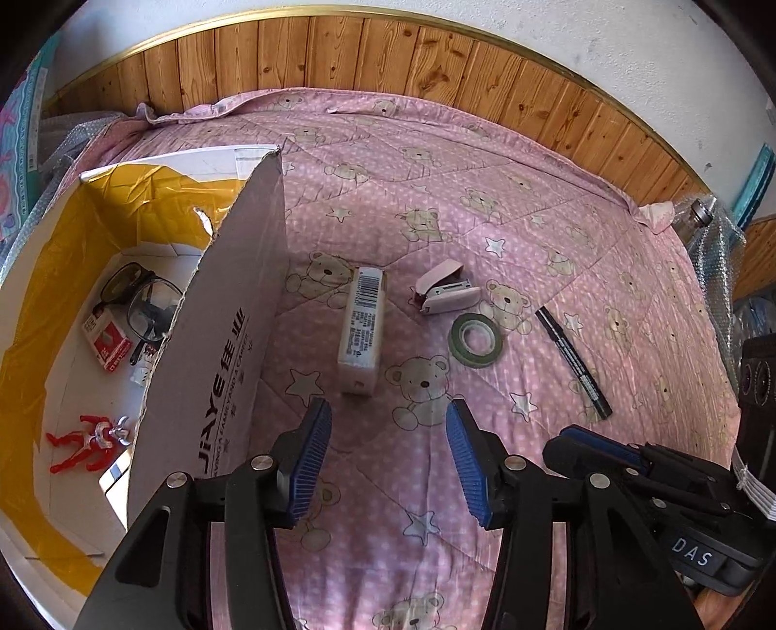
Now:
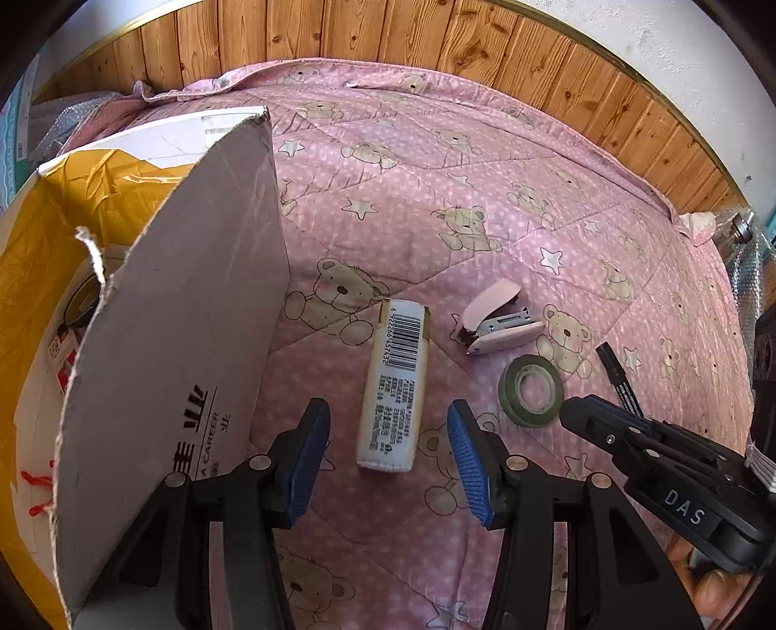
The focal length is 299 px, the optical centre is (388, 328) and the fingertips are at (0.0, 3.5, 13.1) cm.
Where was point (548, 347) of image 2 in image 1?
[489, 309]
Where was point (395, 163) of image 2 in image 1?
[367, 178]
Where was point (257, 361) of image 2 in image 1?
[267, 323]
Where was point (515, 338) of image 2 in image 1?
[458, 300]
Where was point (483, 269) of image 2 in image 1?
[435, 254]
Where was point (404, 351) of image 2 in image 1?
[368, 296]
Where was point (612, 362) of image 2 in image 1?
[552, 323]
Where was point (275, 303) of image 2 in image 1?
[279, 283]
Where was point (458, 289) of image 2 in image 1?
[414, 269]
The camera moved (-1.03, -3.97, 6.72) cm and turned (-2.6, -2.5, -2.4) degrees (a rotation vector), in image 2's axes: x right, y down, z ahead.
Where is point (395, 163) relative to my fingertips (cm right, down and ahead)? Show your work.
Same point in image 1: (367, 178)
Lens distortion: too large to triangulate
Depth by eye ~ 25.9 cm
Right of the camera ~ 0.7 cm
Down from the camera ~ -16.1 cm
From the fingertips = (right, down, depth) - fingertips = (0.7, -16.1, 25.9) - (0.0, 3.5, 13.1) = (0.7, -19.6, 12.8) cm
Is that point where the fingertips would close? no
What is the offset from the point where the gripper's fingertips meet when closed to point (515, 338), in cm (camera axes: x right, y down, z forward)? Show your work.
Same point in image 1: (458, 300)
Lens distortion: small
Without the rotation = (458, 300) rotated by (2.6, 2.5, 2.4) degrees = (474, 289)
Disparity in y = 289 - 338 = -49 px
Pixels from centre = 289 - 328 = -39 px
Depth = (focal length * move down - pixels from centre * move ahead) / disparity = (299 * (-3.97) - (-39) * 6.72) / (-49) = (-1187.03 - (-262.08)) / (-49) = -924.95 / (-49) = 18.9 cm
Right of the camera ~ 8.6 cm
Down from the camera ~ 0.7 cm
From the fingertips = (right, down, depth) - fingertips = (8.6, 0.7, 18.9) - (0.0, 3.5, 13.1) = (8.6, -2.8, 5.8) cm
Is that point where the fingertips would close? no
